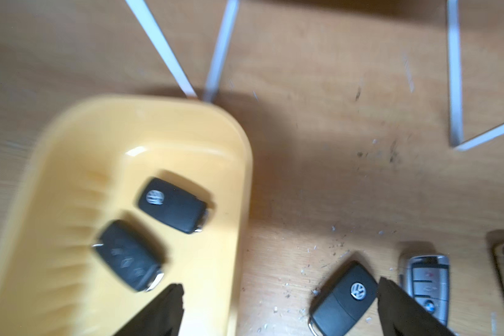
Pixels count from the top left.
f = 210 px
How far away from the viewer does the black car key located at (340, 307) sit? 6.9 in from the camera.
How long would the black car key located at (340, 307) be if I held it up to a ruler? Approximately 2.8 in.
